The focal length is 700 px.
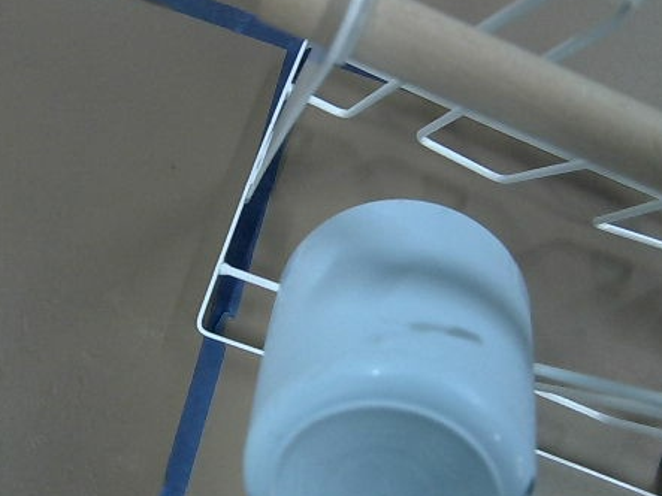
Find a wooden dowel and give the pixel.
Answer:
(541, 67)

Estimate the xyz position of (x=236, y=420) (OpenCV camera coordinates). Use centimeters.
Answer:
(-3.8, 6.9, 27.5)

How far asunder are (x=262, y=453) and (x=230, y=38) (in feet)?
0.669

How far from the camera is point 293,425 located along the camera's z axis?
0.129 m

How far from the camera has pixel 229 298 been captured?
0.912ft

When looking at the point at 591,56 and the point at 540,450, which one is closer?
the point at 540,450

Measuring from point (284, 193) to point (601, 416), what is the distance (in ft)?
0.547

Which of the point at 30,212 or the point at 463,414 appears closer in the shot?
the point at 463,414

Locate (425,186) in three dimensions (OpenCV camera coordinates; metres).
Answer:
(0.040, -0.026, 0.299)

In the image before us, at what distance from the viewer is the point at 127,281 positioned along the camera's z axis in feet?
0.891

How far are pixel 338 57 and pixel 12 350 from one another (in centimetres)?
20.0

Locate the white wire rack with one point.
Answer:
[480,159]

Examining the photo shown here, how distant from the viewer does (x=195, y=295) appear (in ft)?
0.906

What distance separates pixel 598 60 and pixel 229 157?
172mm

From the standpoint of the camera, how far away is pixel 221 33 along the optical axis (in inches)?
11.37

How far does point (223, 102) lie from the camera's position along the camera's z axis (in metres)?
0.286

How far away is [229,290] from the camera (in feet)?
0.912

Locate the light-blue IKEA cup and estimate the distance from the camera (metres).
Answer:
(398,413), 0.126 metres

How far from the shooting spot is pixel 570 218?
0.311 m

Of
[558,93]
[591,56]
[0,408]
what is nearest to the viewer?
[558,93]
